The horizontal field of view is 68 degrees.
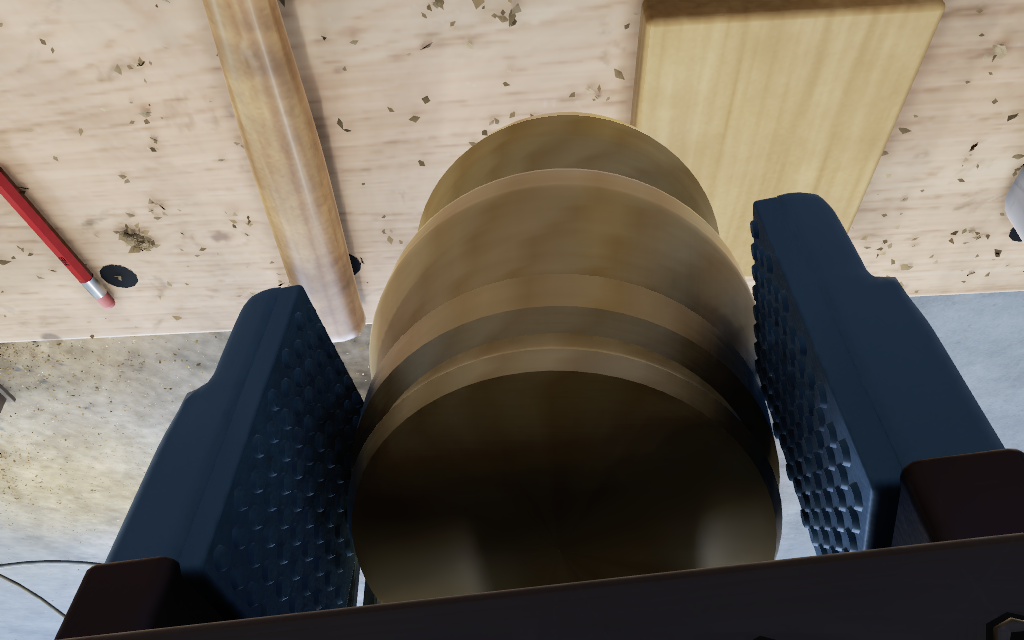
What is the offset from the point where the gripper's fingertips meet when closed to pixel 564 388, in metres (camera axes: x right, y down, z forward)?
(0.002, 0.007, -0.032)

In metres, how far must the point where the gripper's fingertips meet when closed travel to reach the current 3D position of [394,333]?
0.026

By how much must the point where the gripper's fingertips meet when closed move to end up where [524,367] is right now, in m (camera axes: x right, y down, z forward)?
(-0.003, 0.004, -0.032)

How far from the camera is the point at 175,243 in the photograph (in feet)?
1.276

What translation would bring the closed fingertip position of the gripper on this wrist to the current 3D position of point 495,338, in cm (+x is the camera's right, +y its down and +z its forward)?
(-0.7, 0.1, -2.3)

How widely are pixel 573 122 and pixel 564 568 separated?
108mm

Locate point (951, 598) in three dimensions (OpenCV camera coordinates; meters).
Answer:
(0.033, 0.021, 0.058)

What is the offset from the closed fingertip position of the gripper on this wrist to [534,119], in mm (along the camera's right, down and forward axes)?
(0, -50, 52)

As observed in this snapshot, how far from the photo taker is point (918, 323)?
88 mm

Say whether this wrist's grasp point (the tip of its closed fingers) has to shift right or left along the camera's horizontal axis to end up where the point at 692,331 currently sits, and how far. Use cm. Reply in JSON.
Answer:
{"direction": "right", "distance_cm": 2.1}

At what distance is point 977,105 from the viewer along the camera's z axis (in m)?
0.336

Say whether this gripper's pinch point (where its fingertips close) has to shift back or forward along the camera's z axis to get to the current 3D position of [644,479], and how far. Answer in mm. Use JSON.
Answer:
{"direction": "back", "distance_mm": 26}

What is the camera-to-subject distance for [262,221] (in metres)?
0.378

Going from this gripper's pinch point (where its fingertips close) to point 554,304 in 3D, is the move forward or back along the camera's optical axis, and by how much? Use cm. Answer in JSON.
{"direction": "back", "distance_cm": 2.4}

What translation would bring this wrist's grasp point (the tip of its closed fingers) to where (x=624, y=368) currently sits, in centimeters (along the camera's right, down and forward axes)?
(1.0, 0.5, -3.2)

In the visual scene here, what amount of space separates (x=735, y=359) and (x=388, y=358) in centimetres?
5.3

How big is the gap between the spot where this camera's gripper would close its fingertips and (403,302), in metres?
0.025

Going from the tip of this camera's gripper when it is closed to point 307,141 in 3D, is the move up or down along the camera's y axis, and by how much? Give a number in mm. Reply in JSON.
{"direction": "up", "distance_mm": 73}

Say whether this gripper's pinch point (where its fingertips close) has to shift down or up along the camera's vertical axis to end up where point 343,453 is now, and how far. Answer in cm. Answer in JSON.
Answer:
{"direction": "down", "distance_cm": 2.1}

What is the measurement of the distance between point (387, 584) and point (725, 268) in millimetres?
79
